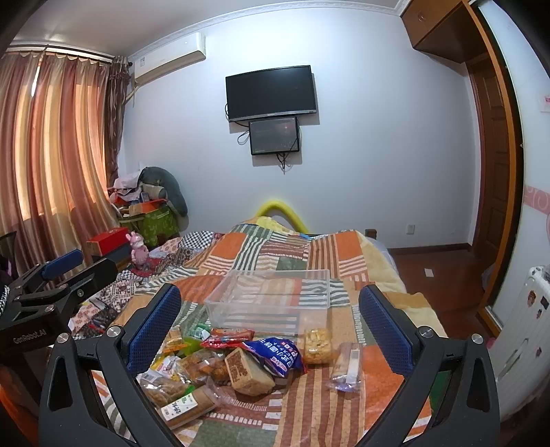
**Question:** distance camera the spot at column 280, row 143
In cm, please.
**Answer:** 159.1 cm

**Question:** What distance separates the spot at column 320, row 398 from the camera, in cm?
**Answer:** 22.3 cm

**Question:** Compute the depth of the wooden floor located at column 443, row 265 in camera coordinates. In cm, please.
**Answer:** 144.0 cm

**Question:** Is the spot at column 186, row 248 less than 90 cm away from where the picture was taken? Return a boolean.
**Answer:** false

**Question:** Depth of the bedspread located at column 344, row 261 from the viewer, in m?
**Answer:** 0.769 m

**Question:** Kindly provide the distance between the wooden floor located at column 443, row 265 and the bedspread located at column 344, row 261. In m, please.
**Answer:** 1.494 m

